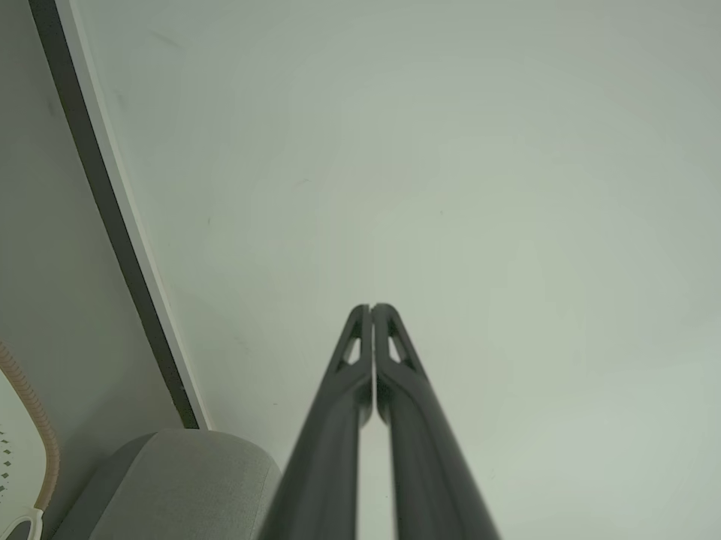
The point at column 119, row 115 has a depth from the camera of 23 inches.
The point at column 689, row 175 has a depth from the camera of 23 inches.
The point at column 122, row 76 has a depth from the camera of 22 inches.
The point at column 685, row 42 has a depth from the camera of 20 inches.
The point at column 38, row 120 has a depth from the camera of 21 inches.
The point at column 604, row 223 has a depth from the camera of 25 inches.
